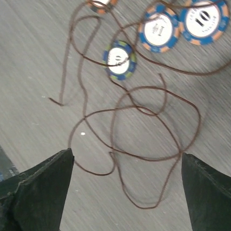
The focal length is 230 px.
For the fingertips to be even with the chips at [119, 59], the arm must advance 0.130 metres.
